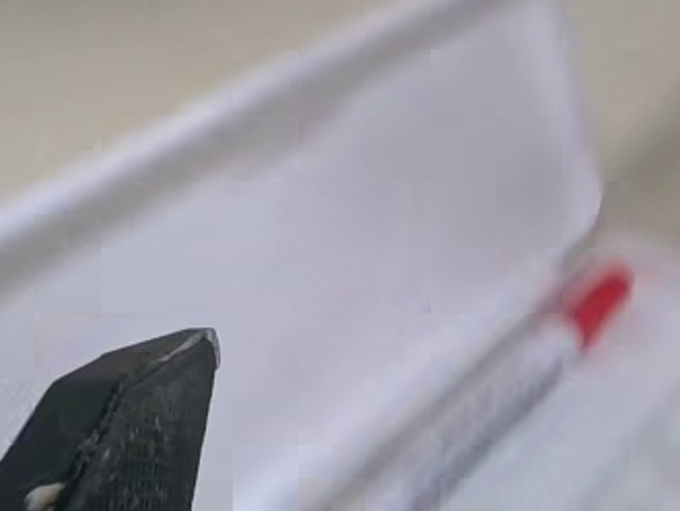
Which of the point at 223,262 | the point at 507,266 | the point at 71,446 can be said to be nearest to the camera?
the point at 71,446

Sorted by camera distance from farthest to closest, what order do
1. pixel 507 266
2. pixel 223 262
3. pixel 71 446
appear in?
pixel 507 266 > pixel 223 262 > pixel 71 446

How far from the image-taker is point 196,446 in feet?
0.32

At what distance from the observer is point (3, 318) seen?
15.9 cm

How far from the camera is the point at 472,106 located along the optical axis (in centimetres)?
22.2

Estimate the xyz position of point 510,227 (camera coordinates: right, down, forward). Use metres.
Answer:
(0.052, -0.008, 0.243)

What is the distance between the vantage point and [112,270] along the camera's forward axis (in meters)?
0.17

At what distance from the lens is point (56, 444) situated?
0.234 ft

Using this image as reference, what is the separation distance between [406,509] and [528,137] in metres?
0.11

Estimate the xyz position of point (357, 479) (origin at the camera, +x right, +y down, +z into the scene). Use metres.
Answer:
(0.005, 0.059, 0.212)

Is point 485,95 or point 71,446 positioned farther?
point 485,95

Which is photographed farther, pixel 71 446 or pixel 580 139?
pixel 580 139

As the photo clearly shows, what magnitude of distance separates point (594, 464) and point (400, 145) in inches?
3.87

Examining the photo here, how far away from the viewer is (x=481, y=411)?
22.3cm

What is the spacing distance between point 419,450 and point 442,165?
7.7 centimetres

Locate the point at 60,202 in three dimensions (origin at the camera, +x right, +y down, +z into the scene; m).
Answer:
(-0.053, -0.010, 0.162)

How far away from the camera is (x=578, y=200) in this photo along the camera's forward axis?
0.26 metres

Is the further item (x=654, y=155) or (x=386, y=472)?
(x=654, y=155)

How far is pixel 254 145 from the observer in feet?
0.61

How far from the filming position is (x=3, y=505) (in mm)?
65

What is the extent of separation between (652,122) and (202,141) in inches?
8.13

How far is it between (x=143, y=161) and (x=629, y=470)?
0.14m

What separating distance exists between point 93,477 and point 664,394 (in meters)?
0.19
